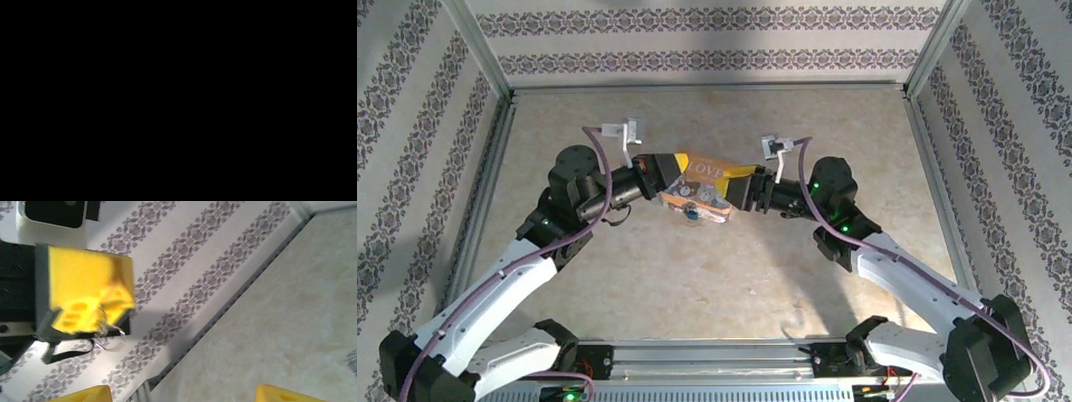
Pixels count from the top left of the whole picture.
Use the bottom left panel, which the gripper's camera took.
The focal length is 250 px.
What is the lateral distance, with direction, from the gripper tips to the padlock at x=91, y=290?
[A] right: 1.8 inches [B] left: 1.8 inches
[B]
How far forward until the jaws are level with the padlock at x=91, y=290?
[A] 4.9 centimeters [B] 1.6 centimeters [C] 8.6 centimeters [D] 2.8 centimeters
[A]
